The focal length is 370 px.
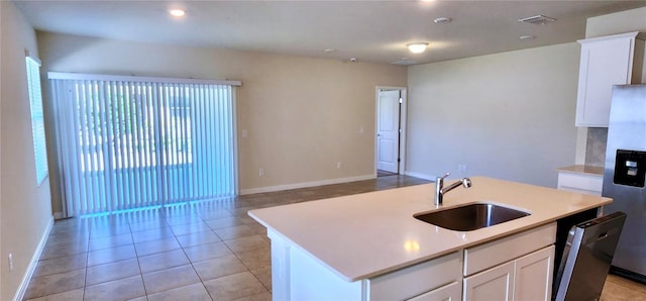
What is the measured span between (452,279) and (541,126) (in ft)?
15.7

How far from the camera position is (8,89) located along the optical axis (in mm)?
2695

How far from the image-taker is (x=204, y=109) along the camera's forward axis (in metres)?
5.45

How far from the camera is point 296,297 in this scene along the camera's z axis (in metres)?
1.82

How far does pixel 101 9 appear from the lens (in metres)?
3.39

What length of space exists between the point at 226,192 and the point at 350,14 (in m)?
3.50

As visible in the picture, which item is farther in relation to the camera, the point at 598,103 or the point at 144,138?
the point at 144,138

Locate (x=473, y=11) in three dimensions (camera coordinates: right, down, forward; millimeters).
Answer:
(1406, -1293, 3445)

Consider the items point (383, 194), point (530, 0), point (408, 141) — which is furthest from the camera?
point (408, 141)

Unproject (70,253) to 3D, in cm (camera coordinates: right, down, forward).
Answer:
(-245, 99, 359)

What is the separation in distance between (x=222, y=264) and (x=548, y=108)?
16.3 feet

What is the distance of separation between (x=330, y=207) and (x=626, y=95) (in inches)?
102

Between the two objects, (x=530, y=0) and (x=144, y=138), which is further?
(x=144, y=138)

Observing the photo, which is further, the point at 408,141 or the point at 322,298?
the point at 408,141

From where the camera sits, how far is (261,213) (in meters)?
2.09

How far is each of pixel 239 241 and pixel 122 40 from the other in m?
3.12

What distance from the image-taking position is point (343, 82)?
6863 mm

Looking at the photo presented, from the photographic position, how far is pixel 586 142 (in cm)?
388

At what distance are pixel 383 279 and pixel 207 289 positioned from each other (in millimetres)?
1942

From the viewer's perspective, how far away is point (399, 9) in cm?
339

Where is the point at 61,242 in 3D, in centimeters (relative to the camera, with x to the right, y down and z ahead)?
(-273, 96, 385)

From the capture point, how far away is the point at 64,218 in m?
4.68

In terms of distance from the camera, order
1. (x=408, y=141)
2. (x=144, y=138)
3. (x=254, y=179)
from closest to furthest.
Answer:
(x=144, y=138), (x=254, y=179), (x=408, y=141)
